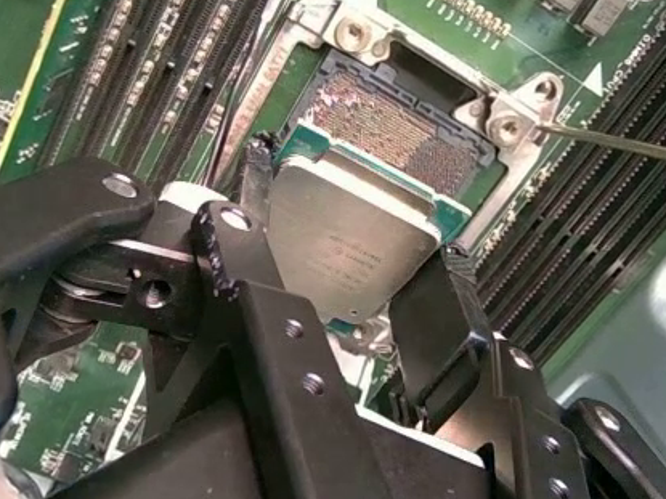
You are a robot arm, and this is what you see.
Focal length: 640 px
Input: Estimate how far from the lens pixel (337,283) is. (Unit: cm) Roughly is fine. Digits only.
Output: 16
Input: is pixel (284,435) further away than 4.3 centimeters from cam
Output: yep
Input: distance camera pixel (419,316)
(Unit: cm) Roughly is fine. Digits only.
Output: 15
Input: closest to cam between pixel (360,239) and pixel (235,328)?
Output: pixel (235,328)
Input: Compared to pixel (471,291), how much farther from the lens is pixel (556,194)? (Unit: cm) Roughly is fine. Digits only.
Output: 3
